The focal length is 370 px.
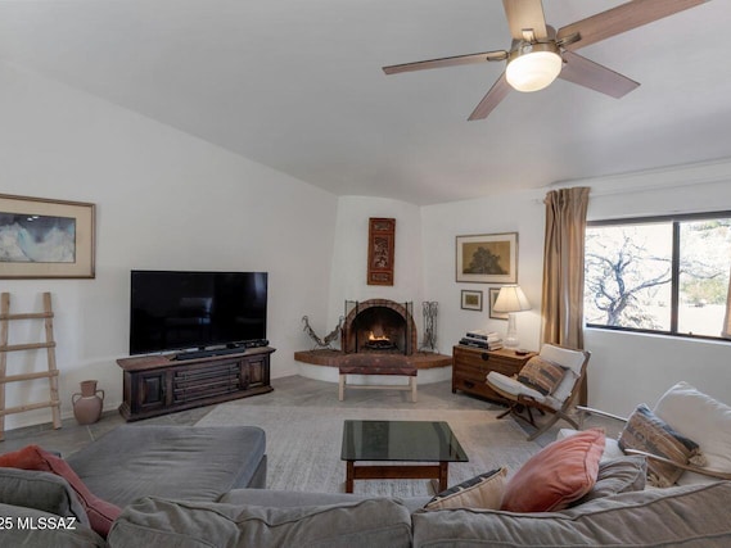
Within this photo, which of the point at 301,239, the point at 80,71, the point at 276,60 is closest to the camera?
the point at 276,60

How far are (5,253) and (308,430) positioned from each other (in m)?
3.10

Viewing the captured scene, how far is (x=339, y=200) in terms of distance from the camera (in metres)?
5.49

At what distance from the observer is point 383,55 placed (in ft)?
8.05

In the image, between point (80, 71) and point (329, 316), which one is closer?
point (80, 71)

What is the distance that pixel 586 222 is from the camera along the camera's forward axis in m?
3.93

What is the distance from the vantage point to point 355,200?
17.8 feet

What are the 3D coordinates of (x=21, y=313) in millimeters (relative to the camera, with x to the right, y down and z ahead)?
(-3080, 356, 3423)

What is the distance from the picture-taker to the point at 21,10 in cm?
263

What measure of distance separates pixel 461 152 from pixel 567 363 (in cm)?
223

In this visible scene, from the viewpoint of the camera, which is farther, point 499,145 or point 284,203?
point 284,203

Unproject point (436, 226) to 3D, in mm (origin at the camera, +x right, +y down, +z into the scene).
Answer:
(1053, -705, 5458)

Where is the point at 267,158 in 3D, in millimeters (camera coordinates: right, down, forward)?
(-1180, -1407, 4550)

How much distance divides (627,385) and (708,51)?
116 inches

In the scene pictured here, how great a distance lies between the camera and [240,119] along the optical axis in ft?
12.0

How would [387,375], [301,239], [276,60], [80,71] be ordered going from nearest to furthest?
[276,60], [80,71], [387,375], [301,239]

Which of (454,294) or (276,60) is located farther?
(454,294)

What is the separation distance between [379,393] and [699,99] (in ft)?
12.9

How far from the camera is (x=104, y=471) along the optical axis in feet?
5.89

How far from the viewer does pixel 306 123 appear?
3516 mm

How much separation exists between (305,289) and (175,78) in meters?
2.89

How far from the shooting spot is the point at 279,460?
9.25 feet

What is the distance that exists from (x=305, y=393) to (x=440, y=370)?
5.92ft
